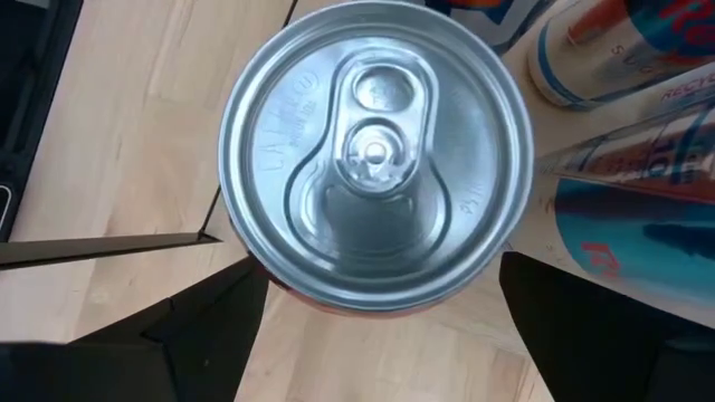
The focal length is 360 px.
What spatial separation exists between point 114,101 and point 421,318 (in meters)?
0.233

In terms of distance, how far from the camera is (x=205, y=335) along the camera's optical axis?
7.0 centimetres

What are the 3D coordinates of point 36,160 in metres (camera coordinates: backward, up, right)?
(-0.221, 0.026, -0.197)

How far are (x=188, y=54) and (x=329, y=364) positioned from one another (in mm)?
211

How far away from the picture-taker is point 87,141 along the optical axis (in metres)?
0.222

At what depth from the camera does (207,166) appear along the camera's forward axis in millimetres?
222

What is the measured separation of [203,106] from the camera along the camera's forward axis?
0.223 meters

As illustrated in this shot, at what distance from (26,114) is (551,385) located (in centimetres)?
29.7

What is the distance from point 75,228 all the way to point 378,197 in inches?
8.84

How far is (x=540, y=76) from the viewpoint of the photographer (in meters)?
0.197

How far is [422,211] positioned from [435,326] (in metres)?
0.161

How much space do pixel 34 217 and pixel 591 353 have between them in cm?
28.7

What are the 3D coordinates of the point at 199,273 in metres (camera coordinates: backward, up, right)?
(-0.221, -0.043, -0.096)

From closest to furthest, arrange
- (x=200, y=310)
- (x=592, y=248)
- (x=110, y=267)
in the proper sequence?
1. (x=200, y=310)
2. (x=592, y=248)
3. (x=110, y=267)

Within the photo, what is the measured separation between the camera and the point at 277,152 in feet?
0.284

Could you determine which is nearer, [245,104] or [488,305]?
[245,104]

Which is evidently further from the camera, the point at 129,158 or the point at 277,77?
the point at 129,158

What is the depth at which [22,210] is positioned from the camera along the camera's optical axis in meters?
0.220

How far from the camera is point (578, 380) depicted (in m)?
0.076

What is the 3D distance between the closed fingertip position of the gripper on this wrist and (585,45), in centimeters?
13.8

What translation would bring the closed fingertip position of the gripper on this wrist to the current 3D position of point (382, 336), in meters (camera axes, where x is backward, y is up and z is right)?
(-0.113, -0.064, 0.006)

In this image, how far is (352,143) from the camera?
8.5 cm

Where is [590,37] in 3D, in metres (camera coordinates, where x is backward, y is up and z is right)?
(-0.157, 0.072, 0.103)

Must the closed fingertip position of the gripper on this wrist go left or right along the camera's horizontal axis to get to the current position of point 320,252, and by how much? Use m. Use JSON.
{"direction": "left", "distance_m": 0.019}

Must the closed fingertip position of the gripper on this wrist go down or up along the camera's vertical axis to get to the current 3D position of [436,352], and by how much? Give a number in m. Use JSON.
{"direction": "down", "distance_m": 0.074}

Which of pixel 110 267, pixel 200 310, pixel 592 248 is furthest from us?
pixel 110 267
